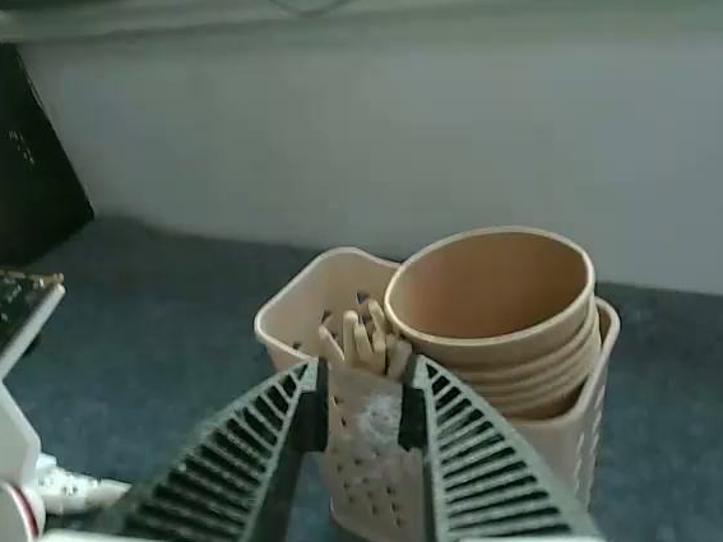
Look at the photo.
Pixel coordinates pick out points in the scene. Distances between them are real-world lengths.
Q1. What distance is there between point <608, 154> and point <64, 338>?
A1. 50.7 cm

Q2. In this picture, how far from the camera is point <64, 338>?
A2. 55.6 cm

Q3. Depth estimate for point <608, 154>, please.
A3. 41.4 cm

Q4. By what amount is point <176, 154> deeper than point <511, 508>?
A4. 53.9 cm

